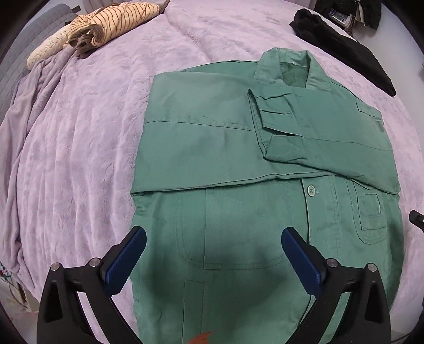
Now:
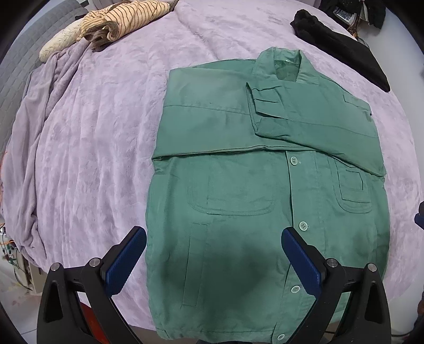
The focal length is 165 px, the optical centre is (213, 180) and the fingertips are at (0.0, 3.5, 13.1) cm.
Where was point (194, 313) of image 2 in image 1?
out of view
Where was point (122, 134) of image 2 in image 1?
[97, 159]
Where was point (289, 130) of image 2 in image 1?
[305, 152]
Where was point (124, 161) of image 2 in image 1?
[99, 194]
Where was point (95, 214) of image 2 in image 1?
[74, 255]
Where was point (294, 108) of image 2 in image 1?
[307, 121]
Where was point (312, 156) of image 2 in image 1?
[331, 182]
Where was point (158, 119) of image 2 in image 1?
[137, 139]
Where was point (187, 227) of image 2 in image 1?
[180, 286]
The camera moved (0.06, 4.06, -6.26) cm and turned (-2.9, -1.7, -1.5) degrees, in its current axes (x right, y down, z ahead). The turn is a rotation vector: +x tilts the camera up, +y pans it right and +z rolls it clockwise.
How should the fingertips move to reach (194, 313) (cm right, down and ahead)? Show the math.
Match in image 1: out of view, so can't triangulate
Estimated depth ≈ 18.7 cm
Right of the camera ≈ -2.9 cm
Down from the camera ≈ 20.3 cm
From the fingertips = (right, down, depth) - fingertips = (-2.9, 20.3, 18.7) - (0.0, 3.5, 13.1) = (-2.9, 16.8, 5.6) cm
Would closing now pinch that exact spot? no
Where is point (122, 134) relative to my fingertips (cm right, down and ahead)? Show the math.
Match in image 1: (97, 159)
Lens distortion: too large to triangulate
Estimated depth ≈ 28.3 cm
Right of the camera ≈ -18.1 cm
Down from the camera ≈ -9.1 cm
From the fingertips = (right, down, depth) - fingertips = (-18.1, -9.1, 28.3) - (0.0, 3.5, 13.1) = (-18.1, -12.6, 15.2) cm
Would closing now pinch that exact spot? no
